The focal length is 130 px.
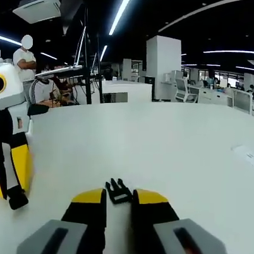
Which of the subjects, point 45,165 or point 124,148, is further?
point 124,148

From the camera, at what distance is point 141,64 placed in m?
5.125

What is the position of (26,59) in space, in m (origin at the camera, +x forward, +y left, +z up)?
(1.307, 1.393, 0.975)

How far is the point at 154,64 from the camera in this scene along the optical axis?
4.281 m

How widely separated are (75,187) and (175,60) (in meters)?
5.028

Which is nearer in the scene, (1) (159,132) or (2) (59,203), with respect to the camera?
(2) (59,203)

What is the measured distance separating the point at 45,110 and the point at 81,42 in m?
0.454

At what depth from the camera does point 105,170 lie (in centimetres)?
15.9

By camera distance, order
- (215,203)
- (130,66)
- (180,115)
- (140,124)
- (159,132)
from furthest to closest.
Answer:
1. (130,66)
2. (180,115)
3. (140,124)
4. (159,132)
5. (215,203)

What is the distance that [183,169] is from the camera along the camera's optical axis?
159 millimetres

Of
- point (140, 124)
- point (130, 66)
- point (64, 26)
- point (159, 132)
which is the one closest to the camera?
point (159, 132)

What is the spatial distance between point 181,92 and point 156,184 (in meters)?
3.326

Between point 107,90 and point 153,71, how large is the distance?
309.1cm

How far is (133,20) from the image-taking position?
3.080m

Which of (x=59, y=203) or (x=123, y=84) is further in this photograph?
(x=123, y=84)

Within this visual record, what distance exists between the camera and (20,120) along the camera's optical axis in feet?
0.471

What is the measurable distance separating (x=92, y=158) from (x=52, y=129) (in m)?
0.166

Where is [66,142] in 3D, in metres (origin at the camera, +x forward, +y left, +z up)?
(0.226, 0.112, -0.028)

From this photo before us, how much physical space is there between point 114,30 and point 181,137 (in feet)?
15.769

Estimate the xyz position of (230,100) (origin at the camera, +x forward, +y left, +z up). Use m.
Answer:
(1.813, -1.849, 0.500)

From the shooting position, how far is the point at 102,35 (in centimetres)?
411.0

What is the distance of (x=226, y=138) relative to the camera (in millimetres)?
246

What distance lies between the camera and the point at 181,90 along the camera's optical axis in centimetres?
304.7
